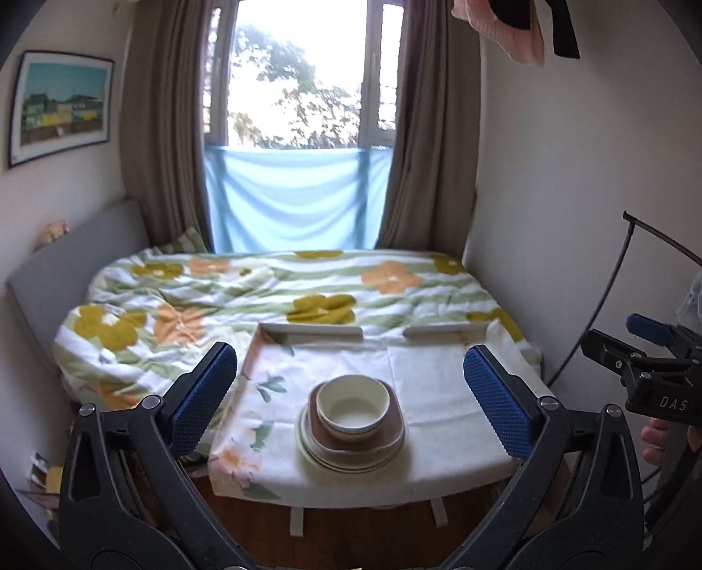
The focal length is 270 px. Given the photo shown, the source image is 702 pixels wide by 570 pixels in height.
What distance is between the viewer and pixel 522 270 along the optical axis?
1149 mm

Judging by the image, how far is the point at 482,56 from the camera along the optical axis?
124.4 centimetres

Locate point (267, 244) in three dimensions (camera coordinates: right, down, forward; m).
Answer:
(-0.566, -0.182, 1.753)

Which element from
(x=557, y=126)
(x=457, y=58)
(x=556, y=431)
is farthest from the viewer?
(x=457, y=58)

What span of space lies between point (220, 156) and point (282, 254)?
31.01 inches

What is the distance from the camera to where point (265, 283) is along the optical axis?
128.5cm

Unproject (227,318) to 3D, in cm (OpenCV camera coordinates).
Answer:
(-53.3, 20.2, 105.8)

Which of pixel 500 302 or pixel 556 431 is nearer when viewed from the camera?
pixel 556 431

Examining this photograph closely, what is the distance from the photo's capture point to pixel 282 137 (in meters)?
1.561

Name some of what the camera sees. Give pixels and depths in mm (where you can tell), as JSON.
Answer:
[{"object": "brown square dish", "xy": [388, 436], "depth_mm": 386}, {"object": "dark cable", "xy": [611, 281]}, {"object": "white floral cloth", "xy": [439, 395], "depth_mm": 542}, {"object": "cream bowl", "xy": [353, 404], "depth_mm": 453}, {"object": "flowered duvet", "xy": [263, 298], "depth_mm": 1198}]

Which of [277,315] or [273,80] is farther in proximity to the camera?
[273,80]

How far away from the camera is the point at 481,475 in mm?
345

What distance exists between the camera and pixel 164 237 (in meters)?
1.519

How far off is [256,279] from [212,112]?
1172 millimetres

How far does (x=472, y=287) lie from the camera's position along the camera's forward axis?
1381 mm

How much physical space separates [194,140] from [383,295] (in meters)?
1.457

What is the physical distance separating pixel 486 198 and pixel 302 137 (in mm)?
1229

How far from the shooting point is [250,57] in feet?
4.227
